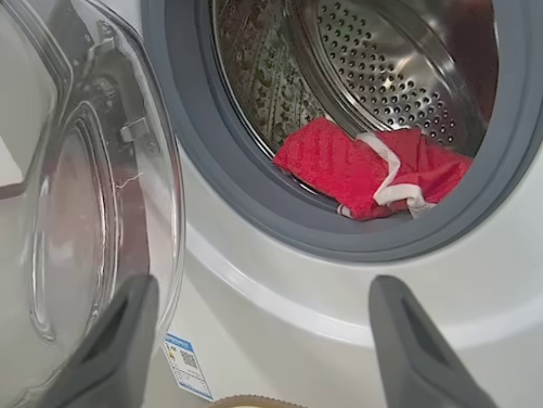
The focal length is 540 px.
1. Distance of the small blue label @ (184, 362) from the lens? Tell me briefly.
Maybe 25.7 in.
2. Distance of the surface at (514, 52) from the lens? Tell me briefly.
Maybe 11.6 in.
3. Distance of the drum @ (399, 3) from the lens? Tell me briefly.
Maybe 24.9 in.
4. Distance of the surface at (533, 389) from the lens? Tell me briefly.
Maybe 14.8 in.
5. Distance of the surface at (266, 151) from the lens? Tell me briefly.
Maybe 20.6 in.
6. Distance of the surface at (343, 398) from the lens? Tell me briefly.
Maybe 20.0 in.
7. Where along the depth axis is the surface at (164, 32), counting from the camera? Answer in a sentence.
The surface at (164, 32) sits about 17.0 in away.
